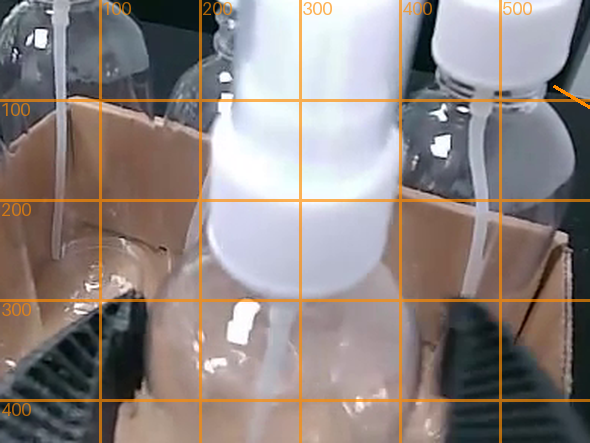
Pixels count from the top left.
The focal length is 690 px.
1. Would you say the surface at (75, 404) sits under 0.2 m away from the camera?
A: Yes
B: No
A
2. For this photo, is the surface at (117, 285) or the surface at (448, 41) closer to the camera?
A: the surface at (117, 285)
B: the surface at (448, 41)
B
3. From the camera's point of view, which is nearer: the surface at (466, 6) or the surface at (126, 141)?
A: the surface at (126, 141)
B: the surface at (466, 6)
B
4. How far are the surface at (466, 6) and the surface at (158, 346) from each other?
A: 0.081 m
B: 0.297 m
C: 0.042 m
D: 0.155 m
A
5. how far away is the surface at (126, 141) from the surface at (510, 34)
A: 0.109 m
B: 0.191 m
A
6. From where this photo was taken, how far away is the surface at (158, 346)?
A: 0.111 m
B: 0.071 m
A
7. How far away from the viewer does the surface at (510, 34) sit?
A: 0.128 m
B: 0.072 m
A
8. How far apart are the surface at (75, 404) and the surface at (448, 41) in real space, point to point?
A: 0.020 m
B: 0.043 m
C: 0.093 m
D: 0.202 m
C
